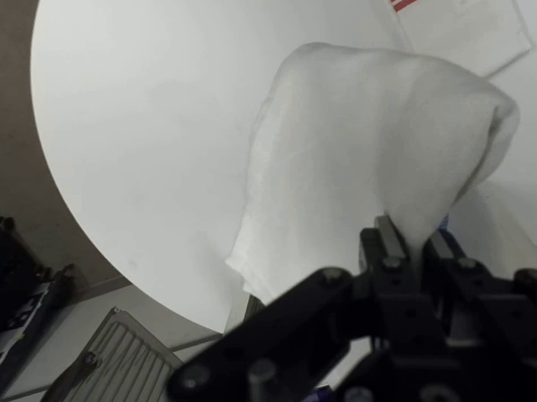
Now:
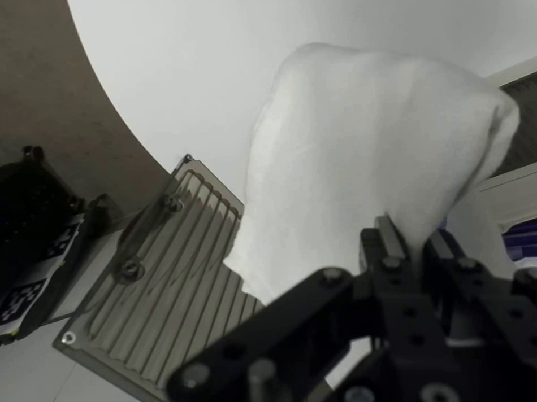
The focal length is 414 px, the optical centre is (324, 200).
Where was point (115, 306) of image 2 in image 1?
out of view
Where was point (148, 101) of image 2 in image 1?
[106, 214]
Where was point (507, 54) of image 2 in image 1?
hidden
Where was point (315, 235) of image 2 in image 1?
moved
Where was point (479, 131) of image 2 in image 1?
moved
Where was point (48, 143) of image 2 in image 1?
[20, 214]
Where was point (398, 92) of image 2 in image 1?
moved
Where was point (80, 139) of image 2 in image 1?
[52, 211]
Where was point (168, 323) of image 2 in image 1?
out of view
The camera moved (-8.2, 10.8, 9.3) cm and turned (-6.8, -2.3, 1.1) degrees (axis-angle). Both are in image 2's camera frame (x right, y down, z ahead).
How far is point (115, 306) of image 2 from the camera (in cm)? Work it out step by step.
Match in image 1: out of view, so can't triangulate
Depth by eye: about 24.3 cm
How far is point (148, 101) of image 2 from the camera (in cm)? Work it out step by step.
Match in image 1: (106, 214)
Lens distortion: small
Without the rotation = (106, 214) rotated by (6.8, 2.3, -1.1) degrees = (126, 169)
Disparity in y = 169 - 101 = 68 px
Pixels from centre = 169 - 200 = -31 px
Depth = (focal length * move down - pixels from centre * move ahead) / disparity = (414 * 10.8 - (-31) * 9.3) / 68 = (4471.2 - (-288.3)) / 68 = 4759.5 / 68 = 70.0 cm
